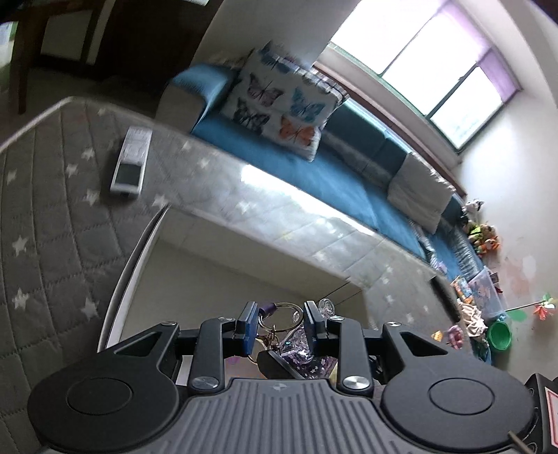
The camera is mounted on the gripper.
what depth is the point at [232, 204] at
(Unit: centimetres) 40.5 centimetres.
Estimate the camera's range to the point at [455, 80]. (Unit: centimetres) 183.5 centimetres.
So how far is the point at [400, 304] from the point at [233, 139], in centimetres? 101.8 centimetres.
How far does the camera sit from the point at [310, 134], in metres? 1.399 metres.
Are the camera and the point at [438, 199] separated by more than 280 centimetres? No.
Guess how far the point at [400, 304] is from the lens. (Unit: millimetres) 496 millimetres.
